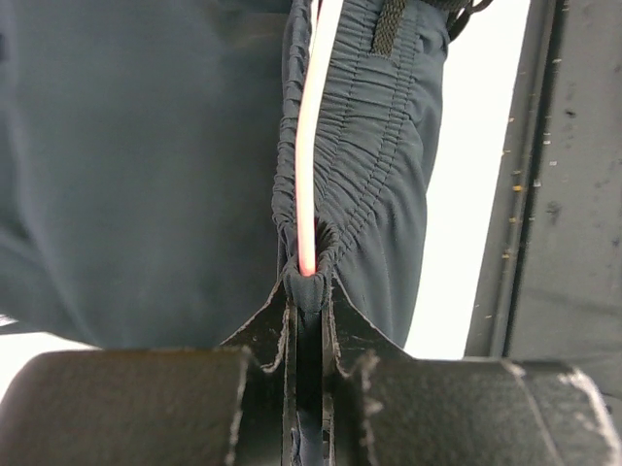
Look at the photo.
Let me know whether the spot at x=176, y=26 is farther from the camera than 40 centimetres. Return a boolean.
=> false
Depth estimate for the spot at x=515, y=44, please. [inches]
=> 10.6 inches, roughly.
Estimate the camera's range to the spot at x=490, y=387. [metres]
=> 0.032 metres from the camera.
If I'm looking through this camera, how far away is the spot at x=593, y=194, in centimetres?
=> About 26.2 centimetres from the camera.
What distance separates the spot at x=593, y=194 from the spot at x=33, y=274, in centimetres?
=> Around 36.9 centimetres, point to point.
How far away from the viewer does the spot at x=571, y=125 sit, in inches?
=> Approximately 10.5 inches.
